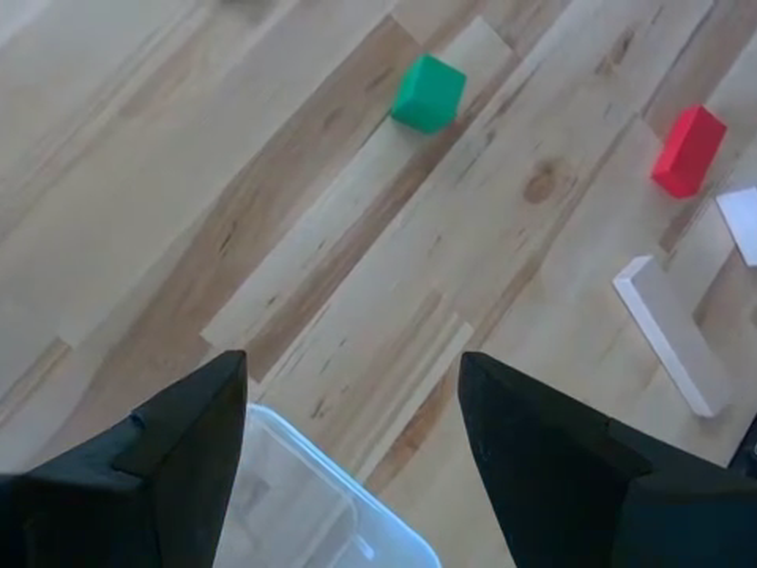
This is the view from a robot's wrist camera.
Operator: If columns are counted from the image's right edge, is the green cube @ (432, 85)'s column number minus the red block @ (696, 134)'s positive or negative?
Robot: positive
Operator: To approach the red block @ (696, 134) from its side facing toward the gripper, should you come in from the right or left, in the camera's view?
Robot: left
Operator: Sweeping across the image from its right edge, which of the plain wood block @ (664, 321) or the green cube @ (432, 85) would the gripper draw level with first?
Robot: the plain wood block
